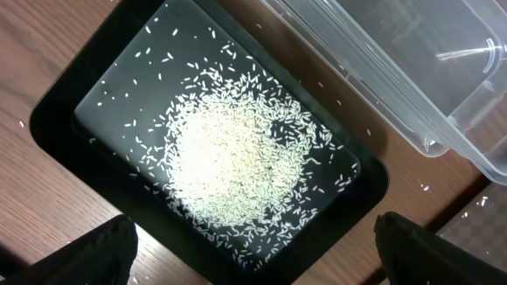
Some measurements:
How much more must the gripper move forward for its fingers to be level with the black tray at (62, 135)?
[1] 51.8 cm
[2] 8.9 cm
[3] 16.0 cm
[4] 28.8 cm
3
Sideways, where's the black tray compared to the fingertips?
[1] 17.7 cm right
[2] 17.7 cm left
2
